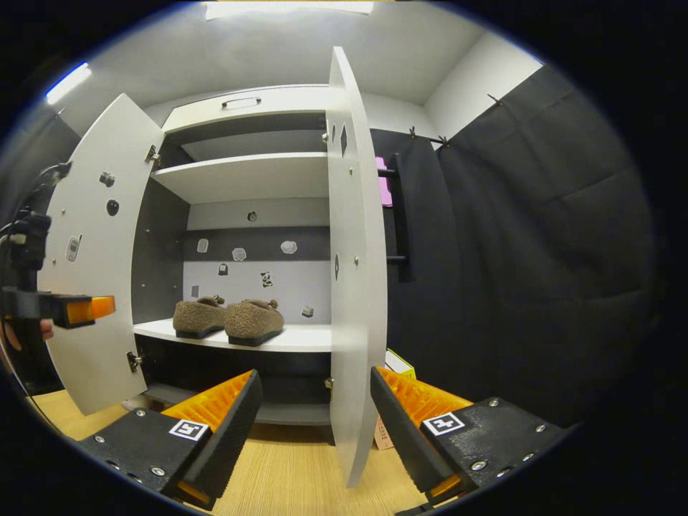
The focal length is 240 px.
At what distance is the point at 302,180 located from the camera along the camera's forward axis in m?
0.62

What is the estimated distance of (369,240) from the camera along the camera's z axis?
0.19 meters

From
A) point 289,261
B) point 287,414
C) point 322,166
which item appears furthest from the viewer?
point 289,261

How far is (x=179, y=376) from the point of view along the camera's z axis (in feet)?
1.54

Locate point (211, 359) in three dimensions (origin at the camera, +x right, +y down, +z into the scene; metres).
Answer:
(-0.443, 0.401, 0.623)

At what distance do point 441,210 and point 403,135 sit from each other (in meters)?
0.53

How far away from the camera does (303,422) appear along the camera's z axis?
37.1cm

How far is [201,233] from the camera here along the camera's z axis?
27.37 inches

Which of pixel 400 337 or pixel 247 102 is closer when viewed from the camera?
pixel 247 102

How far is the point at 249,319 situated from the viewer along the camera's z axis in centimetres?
40.9

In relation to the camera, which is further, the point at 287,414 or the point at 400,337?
the point at 400,337

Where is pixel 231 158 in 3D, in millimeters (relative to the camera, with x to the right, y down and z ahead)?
(-263, -280, 463)

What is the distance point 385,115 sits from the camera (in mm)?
1388

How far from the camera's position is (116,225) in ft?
1.04

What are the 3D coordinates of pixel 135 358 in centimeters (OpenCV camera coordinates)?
(-49.7, 28.4, 33.1)

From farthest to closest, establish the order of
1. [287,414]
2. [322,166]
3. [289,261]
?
[289,261] → [322,166] → [287,414]

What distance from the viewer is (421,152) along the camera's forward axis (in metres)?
1.04

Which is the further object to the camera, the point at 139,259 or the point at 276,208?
the point at 276,208

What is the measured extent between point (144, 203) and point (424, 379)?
125.3cm

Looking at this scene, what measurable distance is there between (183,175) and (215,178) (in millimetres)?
96

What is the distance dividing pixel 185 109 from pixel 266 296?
78.5 cm

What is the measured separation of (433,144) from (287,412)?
1.50m

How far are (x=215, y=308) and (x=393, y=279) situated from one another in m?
0.64
